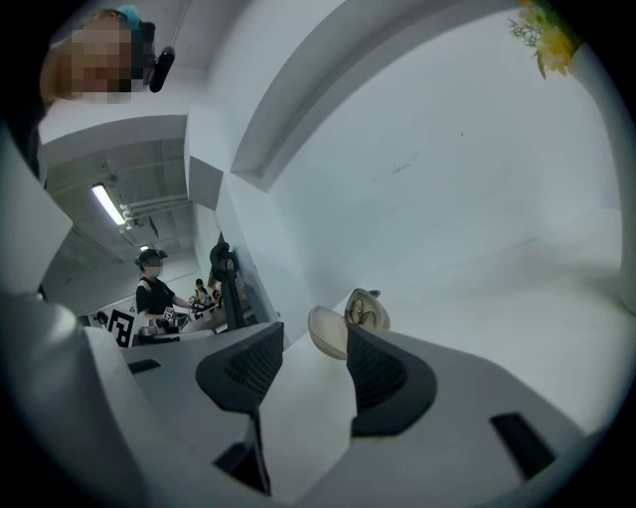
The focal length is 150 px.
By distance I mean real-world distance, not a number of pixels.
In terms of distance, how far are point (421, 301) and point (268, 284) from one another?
0.57 m

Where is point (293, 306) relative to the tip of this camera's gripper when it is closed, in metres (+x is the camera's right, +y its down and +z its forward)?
(-0.106, 0.207, 0.574)

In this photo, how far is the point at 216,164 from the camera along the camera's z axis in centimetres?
63.0

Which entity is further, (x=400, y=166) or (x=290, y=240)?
(x=290, y=240)

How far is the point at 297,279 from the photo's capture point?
737 mm

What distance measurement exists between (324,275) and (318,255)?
0.09 metres

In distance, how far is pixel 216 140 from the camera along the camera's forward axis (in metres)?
0.65

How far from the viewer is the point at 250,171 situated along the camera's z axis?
2.429 ft

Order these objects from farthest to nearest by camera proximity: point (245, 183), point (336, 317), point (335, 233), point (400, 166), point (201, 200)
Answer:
point (201, 200) → point (245, 183) → point (335, 233) → point (400, 166) → point (336, 317)

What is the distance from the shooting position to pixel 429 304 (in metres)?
0.24

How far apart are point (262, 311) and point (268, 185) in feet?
2.21

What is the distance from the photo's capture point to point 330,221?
0.54m

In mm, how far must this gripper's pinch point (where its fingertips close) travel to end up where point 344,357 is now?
131

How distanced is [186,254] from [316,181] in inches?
222.69

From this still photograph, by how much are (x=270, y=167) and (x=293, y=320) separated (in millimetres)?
766

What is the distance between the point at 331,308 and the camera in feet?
2.19

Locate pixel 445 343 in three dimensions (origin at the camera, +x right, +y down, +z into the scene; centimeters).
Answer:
(16.6, 12.0, 14.0)

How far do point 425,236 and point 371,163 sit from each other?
257 millimetres

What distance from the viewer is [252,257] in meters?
0.63

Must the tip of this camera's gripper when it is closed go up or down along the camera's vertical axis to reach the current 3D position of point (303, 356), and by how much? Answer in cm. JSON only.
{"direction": "down", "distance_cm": 15.1}

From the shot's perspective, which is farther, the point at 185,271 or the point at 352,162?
the point at 185,271

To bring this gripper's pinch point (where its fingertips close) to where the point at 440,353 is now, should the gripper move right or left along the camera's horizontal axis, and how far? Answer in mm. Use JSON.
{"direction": "right", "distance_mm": 63}

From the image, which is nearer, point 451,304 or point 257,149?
point 451,304

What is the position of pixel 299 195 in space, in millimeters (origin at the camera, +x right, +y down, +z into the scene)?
(-76, -235, 611)

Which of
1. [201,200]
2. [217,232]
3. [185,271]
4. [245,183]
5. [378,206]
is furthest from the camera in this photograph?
[185,271]

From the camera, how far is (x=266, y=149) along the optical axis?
64.0 cm

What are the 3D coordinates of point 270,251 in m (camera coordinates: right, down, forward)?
(-0.222, 0.002, 0.693)
